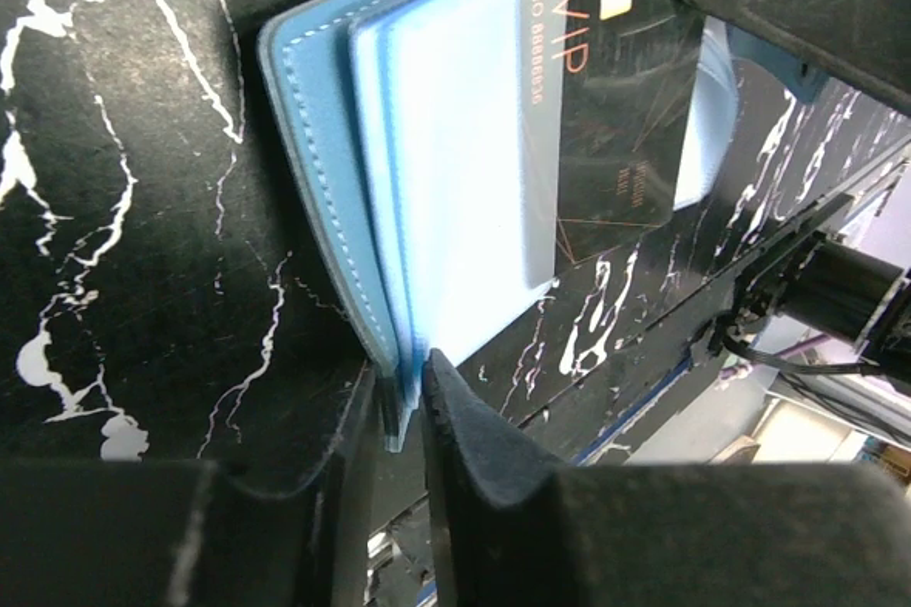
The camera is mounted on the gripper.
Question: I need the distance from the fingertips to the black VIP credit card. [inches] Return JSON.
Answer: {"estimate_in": 3.4}

